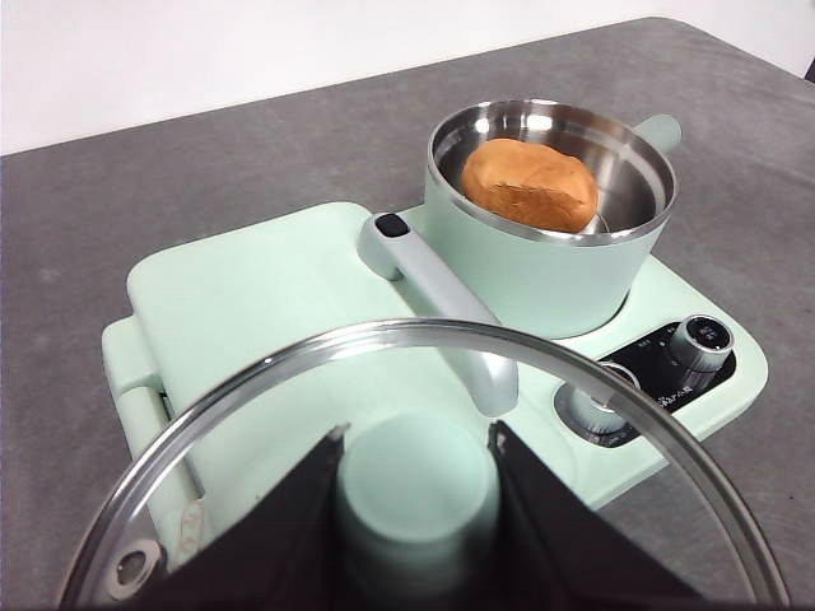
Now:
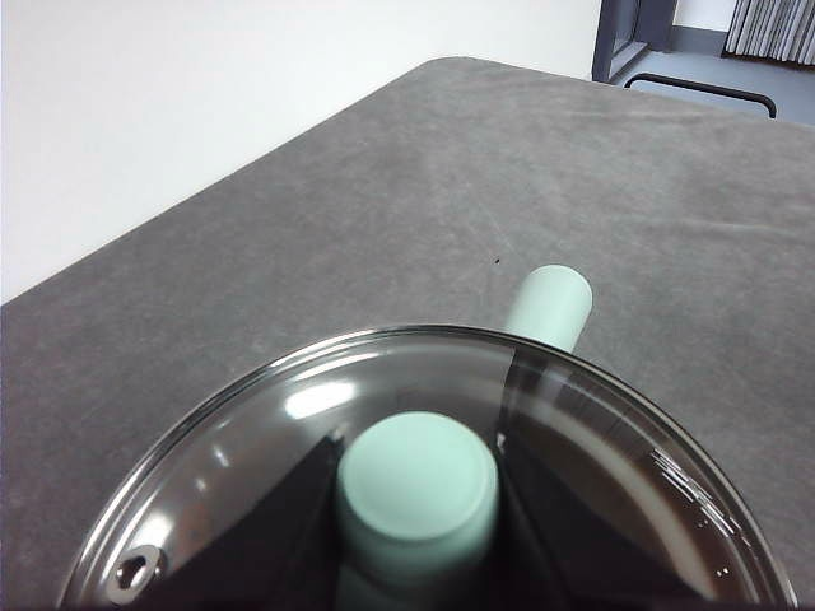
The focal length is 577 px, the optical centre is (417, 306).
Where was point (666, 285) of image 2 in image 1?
[751, 199]
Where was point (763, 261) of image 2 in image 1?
out of view
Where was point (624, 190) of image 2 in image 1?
[757, 141]
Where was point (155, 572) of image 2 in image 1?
moved
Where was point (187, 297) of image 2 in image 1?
[436, 112]
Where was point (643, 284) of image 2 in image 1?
[735, 194]
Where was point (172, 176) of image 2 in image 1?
[444, 40]
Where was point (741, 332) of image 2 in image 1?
[786, 237]
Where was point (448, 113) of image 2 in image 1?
[648, 57]
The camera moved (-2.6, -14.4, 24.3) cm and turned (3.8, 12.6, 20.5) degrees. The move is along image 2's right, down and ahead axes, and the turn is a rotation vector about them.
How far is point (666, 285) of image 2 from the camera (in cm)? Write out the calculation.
Same point in image 1: (751, 199)
Lens distortion: small
With the camera's turn undone = (751, 199) rotated by (-3.8, -12.6, -20.5) degrees = (553, 167)
Parallax in y = 167 − 285 = -118 px
Pixels from centre = 167 − 306 = -139 px
Depth = (focal length × move down − pixels from centre × move ahead) ÷ parallax = (577 × (-14.4) − (-139) × 24.3) ÷ (-118) = (-8308.8 − (-3377.7)) ÷ (-118) = -4931.1 ÷ (-118) = 41.8 cm
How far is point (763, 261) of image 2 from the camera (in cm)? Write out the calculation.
Same point in image 1: out of view, so can't triangulate
Estimated depth ≈ 44.1 cm
